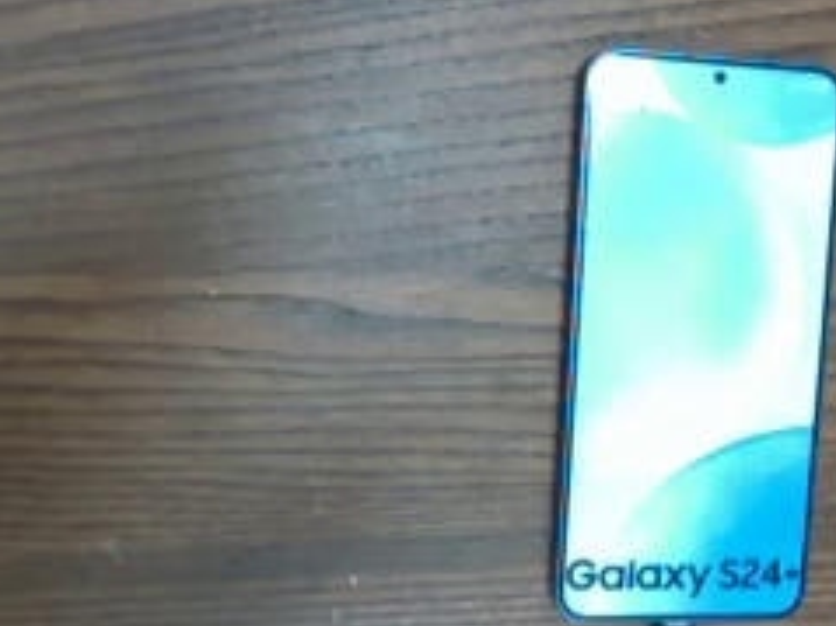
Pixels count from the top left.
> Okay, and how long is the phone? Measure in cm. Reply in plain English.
Around 15.8 centimeters, longest side.
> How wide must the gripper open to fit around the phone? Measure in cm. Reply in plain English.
Approximately 7.5 centimeters.
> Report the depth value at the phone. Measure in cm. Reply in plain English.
The phone sits about 31.1 centimeters away.
